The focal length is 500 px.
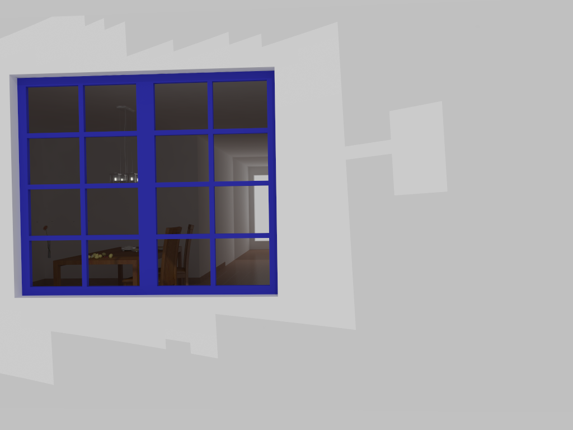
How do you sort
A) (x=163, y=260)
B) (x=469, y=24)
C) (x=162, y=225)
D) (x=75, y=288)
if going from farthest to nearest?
(x=162, y=225) > (x=163, y=260) > (x=75, y=288) > (x=469, y=24)

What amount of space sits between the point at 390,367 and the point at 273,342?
74 centimetres

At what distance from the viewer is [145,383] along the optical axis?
3.16m

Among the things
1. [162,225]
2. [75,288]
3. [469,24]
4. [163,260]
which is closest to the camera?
[469,24]

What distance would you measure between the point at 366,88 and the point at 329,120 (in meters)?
0.30

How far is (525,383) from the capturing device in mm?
3030

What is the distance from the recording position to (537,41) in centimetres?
299

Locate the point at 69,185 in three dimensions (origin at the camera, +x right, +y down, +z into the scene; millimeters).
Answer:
(-1421, -192, 3244)

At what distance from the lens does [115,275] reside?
27.8 feet

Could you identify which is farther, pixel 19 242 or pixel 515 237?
pixel 19 242

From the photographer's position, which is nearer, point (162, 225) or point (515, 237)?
point (515, 237)

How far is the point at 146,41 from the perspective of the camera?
312 cm

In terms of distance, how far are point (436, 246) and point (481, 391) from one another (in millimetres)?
927

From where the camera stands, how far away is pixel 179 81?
320cm

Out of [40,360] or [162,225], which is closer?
[40,360]

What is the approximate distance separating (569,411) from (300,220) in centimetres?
201

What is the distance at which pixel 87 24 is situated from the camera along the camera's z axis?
314cm

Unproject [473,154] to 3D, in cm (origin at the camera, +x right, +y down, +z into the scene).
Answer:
(114, -37, 302)

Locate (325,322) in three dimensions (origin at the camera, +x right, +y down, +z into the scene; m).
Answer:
(0.24, 0.67, 3.09)

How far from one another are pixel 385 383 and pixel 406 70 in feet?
6.34

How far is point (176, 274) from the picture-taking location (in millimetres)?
5810

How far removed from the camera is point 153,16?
3.12 meters

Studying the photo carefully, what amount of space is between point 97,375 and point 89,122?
4714 millimetres
